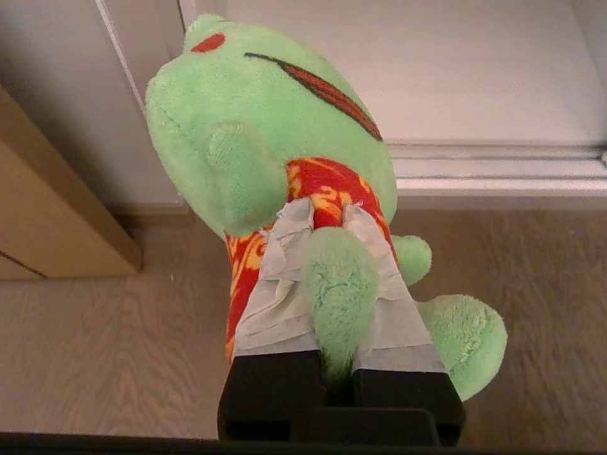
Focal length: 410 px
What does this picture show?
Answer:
A green plush toy in a red and yellow patterned outfit is held in black gripper jaws above a brown wood-look floor.
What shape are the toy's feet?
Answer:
The toy's feet are rounded and stubby.
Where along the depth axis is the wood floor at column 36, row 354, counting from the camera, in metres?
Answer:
0.623 m.
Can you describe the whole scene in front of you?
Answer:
My black gripper, at the bottom of the view, is holding a soft green toy with a wide mouth and a bright patterned outfit, with pale strips of tape-like material on the jaws. Below is a brown wood-look floor. A white surface with a ridged edge is at the top right, and a tan box-like object is at the left.
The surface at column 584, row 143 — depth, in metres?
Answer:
0.784 m.
